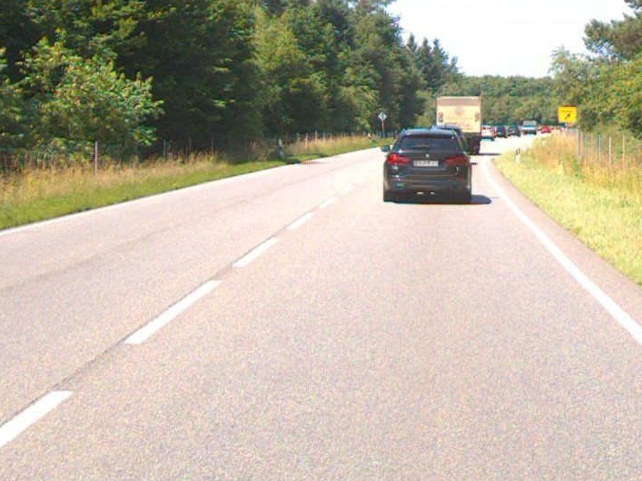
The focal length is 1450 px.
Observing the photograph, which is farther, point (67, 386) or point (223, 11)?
point (223, 11)

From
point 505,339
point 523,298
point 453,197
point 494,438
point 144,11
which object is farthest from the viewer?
point 144,11

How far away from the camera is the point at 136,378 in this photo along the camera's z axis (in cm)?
900

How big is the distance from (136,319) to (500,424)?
4.78 metres

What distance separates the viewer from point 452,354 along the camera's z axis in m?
10.1

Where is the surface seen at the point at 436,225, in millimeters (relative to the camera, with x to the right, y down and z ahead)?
(1828, -224, 22874)

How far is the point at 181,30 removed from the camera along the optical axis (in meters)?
57.6

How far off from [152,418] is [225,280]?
6.80 meters

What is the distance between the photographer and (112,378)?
8.97 metres

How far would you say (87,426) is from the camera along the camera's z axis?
7.60 m

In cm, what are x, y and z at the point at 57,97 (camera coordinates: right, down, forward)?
(-860, -448, 4816)

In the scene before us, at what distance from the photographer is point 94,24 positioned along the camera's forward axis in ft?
189

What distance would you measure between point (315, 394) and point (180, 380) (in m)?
0.86

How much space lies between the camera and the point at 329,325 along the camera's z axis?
1135cm

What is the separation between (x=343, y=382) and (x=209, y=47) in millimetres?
53294

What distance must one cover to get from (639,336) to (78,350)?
13.3ft

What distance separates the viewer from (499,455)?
6927mm

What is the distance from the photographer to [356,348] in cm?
1023

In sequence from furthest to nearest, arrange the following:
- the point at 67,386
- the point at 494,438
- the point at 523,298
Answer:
the point at 523,298
the point at 67,386
the point at 494,438

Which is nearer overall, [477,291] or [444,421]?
[444,421]

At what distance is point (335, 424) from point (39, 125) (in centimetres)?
3662

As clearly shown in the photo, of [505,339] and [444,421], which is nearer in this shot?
[444,421]

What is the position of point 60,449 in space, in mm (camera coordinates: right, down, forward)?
(-1223, 933, 7096)
